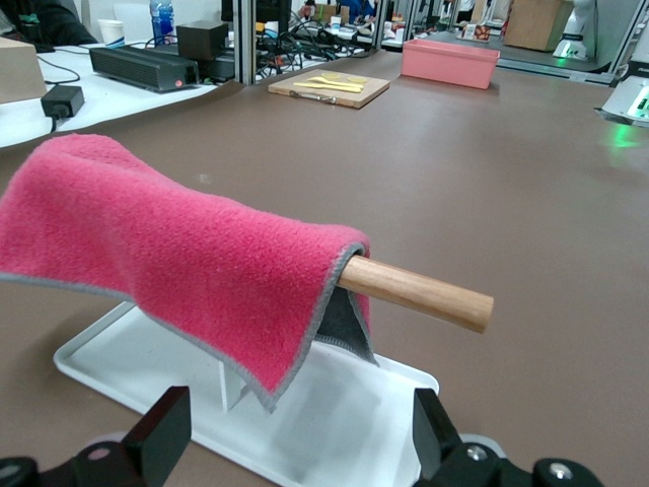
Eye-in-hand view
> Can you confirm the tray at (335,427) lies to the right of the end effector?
yes
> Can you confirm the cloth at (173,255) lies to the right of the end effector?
no
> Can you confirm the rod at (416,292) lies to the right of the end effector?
yes
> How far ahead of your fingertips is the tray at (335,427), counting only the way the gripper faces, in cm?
7.0 cm
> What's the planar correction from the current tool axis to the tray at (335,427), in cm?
right: 1.5 cm; down: 5.4 cm
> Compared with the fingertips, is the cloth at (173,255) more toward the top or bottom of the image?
top
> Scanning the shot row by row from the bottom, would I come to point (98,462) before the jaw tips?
yes
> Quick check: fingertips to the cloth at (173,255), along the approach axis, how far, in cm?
2.1 cm
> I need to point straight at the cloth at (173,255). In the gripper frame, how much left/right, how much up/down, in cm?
left: 6.0 cm; up: 5.7 cm
